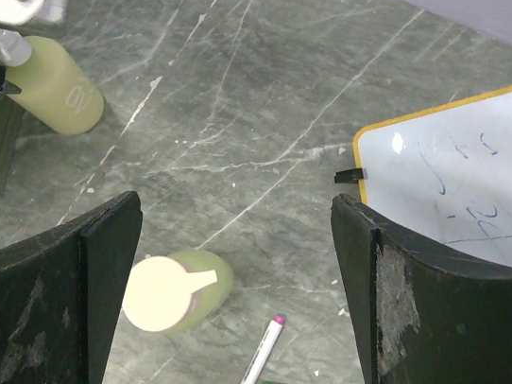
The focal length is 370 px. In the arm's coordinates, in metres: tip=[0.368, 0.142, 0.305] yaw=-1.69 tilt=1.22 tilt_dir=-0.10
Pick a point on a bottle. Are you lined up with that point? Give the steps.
Bottle: at (59, 95)
Spot straight below the gripper: (256, 254)
Gap right in the image ≈ -0.211 m
Gap up in the image ≈ 0.156 m
Image right, in the arm's axes = (cos(yaw), sin(yaw)) = (cos(-1.69), sin(-1.69)) = (-0.119, -0.993)
Image up, in the arm's axes = (-sin(yaw), cos(yaw)) = (0.993, -0.119)
Move = gap right * image right + gap up * image up = -0.211 * (-0.119, -0.993) + 0.156 * (0.993, -0.119) = (0.180, 0.191) m
New position = tip + move = (0.368, 0.142) + (0.180, 0.191) = (0.548, 0.333) m
Length of the move = sqrt(0.180^2 + 0.191^2) = 0.262 m
Lined up (within 0.02 m)? 0.262 >= 0.02, so no
